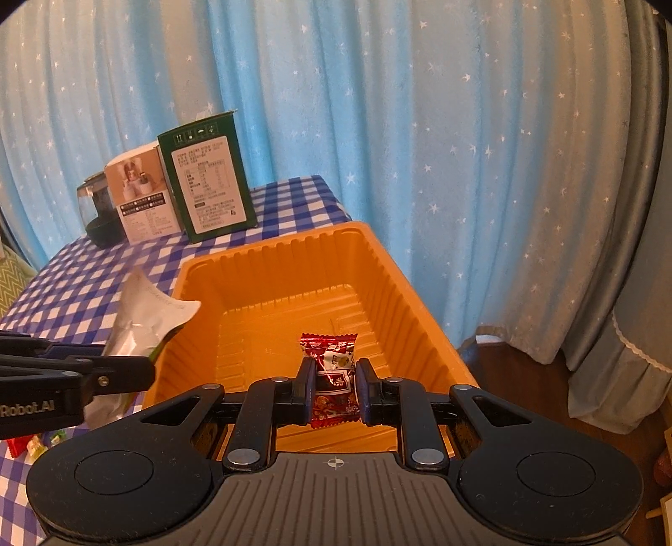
Looking at the red wrapped candy located at (331, 373) and the orange plastic tray located at (402, 294), the one further back is the orange plastic tray.
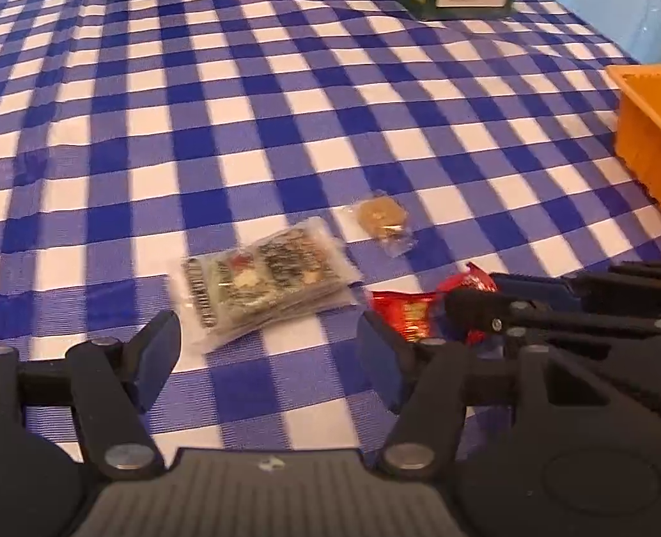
Looking at the worktop located at (218, 106) and the surface at (436, 84), the one further back is the surface at (436, 84).
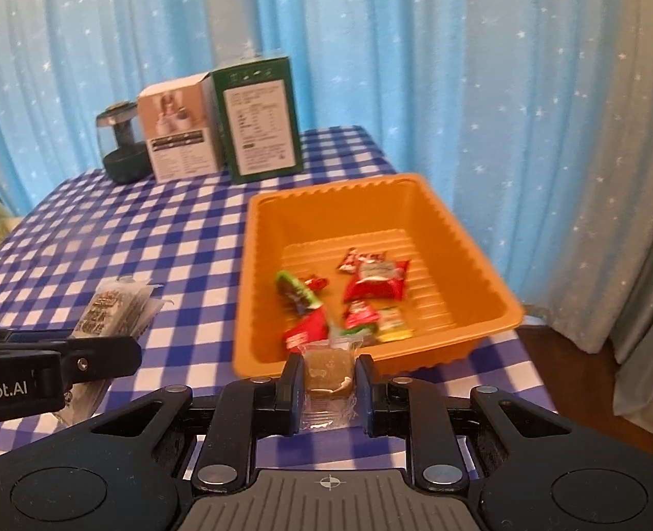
Looking at the surface at (525, 133) and the orange tray located at (468, 255), the one further back is the surface at (525, 133).
